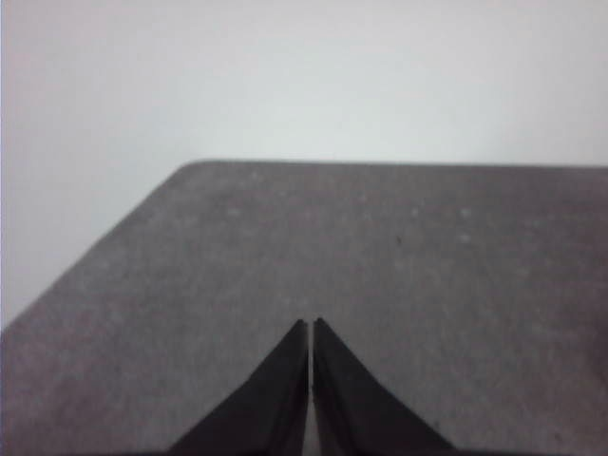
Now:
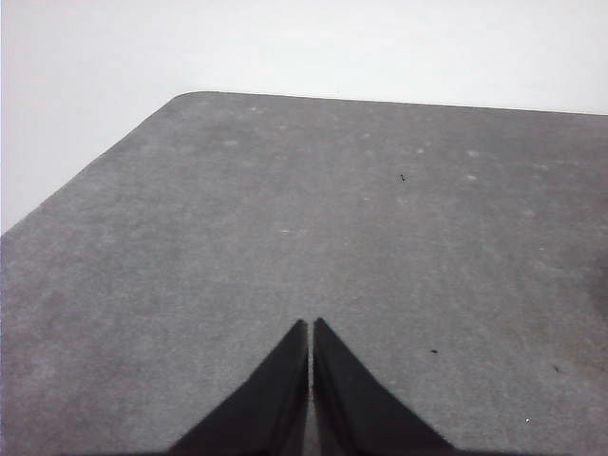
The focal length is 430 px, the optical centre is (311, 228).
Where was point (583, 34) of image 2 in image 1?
[564, 94]
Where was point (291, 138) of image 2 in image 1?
[291, 204]
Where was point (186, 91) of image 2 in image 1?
[190, 161]
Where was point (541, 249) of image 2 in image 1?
[537, 310]
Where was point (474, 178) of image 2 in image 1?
[468, 238]
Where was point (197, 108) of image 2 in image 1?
[201, 178]
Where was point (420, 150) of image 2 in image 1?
[415, 211]
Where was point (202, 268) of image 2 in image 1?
[207, 344]
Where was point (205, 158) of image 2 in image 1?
[209, 228]
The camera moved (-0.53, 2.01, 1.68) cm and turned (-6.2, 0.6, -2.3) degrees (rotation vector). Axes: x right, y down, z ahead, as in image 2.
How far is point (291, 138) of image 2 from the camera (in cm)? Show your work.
Same point in image 1: (291, 204)
Lens distortion: small
With the camera's turn undone = (291, 204) rotated by (6.2, -0.6, 2.3) degrees = (288, 156)
Disparity in y = 156 - 138 = 18 px
Pixels from centre = 156 - 228 = -72 px
Depth = (focal length * move down - pixels from centre * move ahead) / disparity = (430 * 2.01 - (-72) * 1.68) / 18 = (864.3 - (-120.96)) / 18 = 985.26 / 18 = 54.7 cm
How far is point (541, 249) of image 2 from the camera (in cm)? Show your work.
Same point in image 1: (537, 310)
Lens distortion: small
With the camera's turn undone = (537, 310) rotated by (6.2, -0.6, 2.3) degrees = (525, 271)
Disparity in y = 271 - 249 = 22 px
Pixels from centre = 271 - 228 = 43 px
Depth = (focal length * move down - pixels from centre * move ahead) / disparity = (430 * 2.01 - 43 * 1.68) / 22 = (864.3 - 72.24) / 22 = 792.06 / 22 = 36.0 cm
